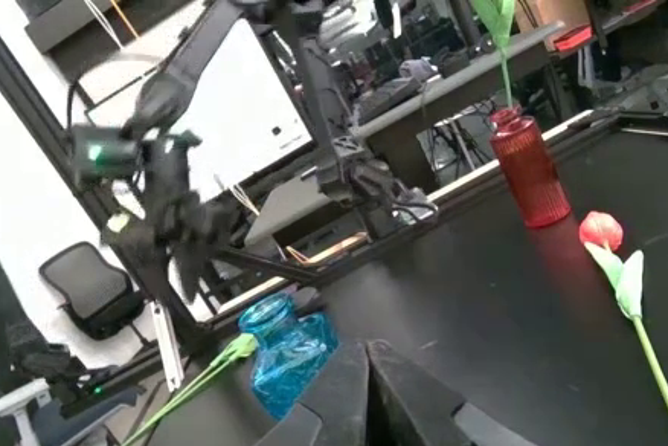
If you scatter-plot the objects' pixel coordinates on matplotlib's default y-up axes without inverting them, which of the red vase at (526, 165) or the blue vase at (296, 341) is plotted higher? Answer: the blue vase
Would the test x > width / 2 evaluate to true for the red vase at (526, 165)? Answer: yes
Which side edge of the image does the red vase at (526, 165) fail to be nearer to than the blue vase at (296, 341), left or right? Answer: left
